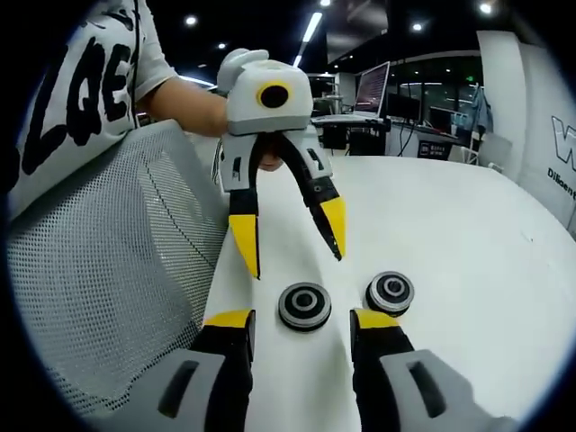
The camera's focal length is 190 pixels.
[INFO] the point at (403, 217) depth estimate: 26 cm
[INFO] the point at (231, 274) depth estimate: 19 cm
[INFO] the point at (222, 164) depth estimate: 16 cm
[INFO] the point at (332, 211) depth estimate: 15 cm
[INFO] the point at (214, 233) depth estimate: 26 cm
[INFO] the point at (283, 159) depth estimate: 18 cm
